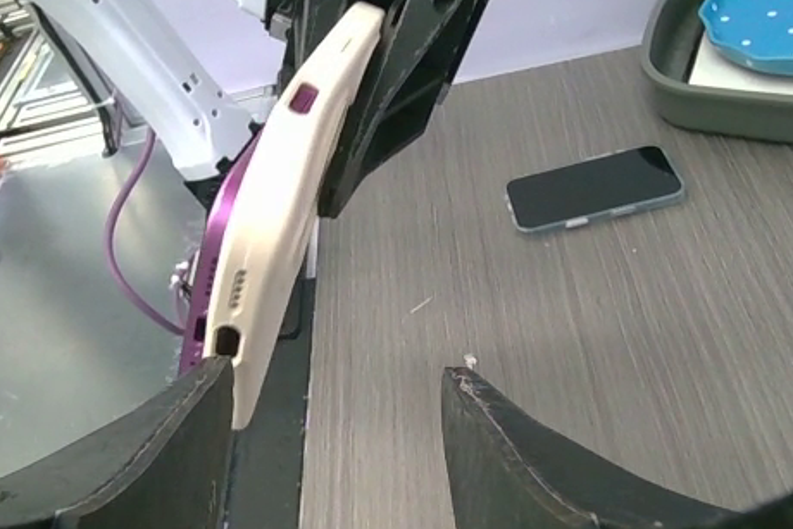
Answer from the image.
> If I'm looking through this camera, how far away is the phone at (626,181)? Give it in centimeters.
61.6 cm
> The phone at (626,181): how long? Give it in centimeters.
15.0 cm
